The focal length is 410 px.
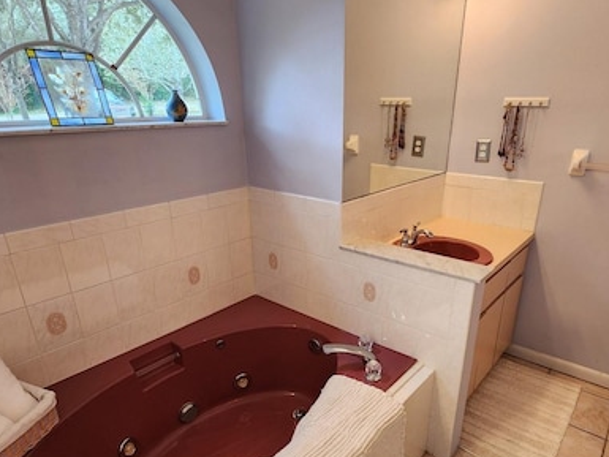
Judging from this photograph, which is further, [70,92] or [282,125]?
[282,125]

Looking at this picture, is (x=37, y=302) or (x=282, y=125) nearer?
(x=37, y=302)

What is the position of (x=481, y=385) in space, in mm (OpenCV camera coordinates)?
(997, 886, 2165)

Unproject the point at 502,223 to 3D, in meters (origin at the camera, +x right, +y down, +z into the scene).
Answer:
(1.11, -0.01, 2.26)

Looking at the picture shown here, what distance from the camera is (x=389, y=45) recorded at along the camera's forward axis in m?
1.94

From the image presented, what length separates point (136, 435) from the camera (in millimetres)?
1671

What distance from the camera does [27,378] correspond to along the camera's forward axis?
5.06 ft

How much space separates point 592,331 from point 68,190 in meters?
2.58

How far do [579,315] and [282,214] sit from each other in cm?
168

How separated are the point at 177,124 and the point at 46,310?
0.91m

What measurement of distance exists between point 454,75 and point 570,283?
4.17ft

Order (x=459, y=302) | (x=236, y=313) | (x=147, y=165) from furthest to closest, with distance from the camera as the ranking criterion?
(x=236, y=313) > (x=147, y=165) > (x=459, y=302)

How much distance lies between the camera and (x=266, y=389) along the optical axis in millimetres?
2047

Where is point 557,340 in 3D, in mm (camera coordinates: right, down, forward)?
(1453, 651, 2224)

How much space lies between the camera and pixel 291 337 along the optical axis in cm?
201

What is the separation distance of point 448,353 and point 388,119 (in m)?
1.14

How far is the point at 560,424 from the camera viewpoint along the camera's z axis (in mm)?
1862

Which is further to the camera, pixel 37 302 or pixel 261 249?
pixel 261 249

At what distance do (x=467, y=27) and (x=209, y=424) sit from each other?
236 centimetres

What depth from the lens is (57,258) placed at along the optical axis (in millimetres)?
1575

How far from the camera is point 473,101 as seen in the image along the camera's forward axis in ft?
7.31

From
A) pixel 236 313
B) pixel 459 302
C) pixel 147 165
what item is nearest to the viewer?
pixel 459 302

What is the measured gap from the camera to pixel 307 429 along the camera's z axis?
1288 mm
